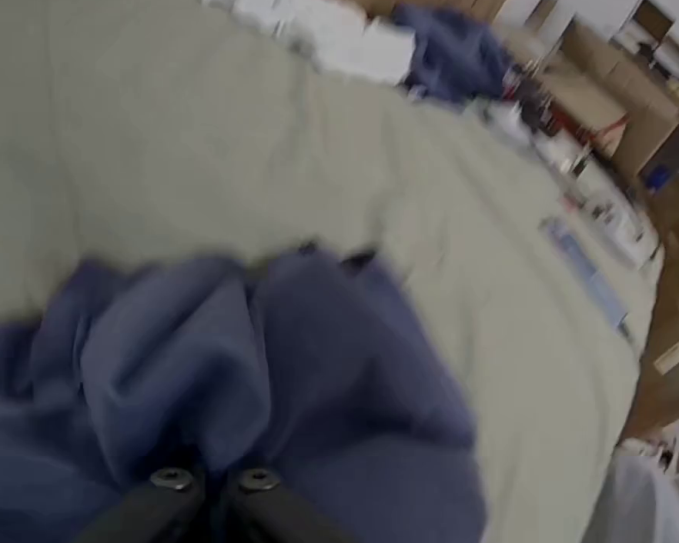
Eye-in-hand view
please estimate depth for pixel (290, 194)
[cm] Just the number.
31.6

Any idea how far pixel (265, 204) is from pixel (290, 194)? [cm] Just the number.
2.6

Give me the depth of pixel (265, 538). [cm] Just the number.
7.3

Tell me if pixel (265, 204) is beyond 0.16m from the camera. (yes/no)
Yes

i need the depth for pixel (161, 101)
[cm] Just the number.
31.9

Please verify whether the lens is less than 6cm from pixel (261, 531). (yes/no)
No

